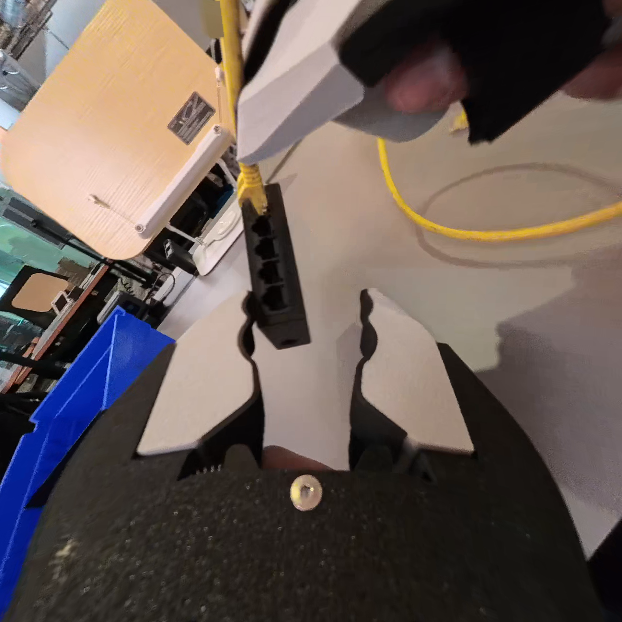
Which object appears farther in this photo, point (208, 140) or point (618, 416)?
point (208, 140)

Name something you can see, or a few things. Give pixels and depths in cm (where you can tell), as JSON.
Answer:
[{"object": "looped yellow cable", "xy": [471, 232]}, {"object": "desk", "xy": [386, 256], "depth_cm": 24.0}, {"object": "switch", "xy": [274, 266], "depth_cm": 13.0}]

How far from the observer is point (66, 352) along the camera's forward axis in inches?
90.87

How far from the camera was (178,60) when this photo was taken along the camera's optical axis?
1.274 feet

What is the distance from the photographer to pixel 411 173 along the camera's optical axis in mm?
273

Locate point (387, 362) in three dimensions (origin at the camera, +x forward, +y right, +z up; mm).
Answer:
(83, 24, -16)

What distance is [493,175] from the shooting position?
0.687 feet

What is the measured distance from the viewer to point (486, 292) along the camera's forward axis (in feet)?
0.562

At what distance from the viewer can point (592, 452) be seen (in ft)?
0.368

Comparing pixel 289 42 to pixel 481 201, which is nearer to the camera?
pixel 289 42

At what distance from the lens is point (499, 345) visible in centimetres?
15.3

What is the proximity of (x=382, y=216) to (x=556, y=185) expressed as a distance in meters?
0.132

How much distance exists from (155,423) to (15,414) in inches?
54.98

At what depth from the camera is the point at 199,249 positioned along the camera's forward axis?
600 mm

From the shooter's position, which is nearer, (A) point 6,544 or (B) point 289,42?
(B) point 289,42

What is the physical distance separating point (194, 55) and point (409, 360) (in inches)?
21.32

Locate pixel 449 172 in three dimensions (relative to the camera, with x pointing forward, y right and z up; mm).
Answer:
(241, 128, 128)
